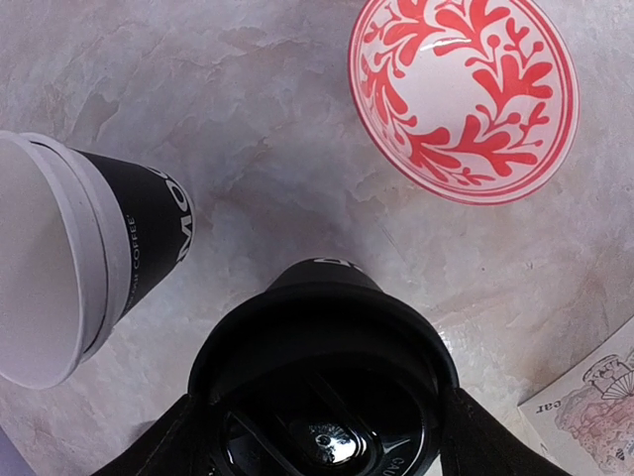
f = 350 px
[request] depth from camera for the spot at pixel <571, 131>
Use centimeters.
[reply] 13.2 centimeters
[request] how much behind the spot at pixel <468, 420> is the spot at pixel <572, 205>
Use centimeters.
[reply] 12.2 centimeters
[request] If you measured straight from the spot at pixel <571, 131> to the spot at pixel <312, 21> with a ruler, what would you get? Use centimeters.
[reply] 15.5 centimeters
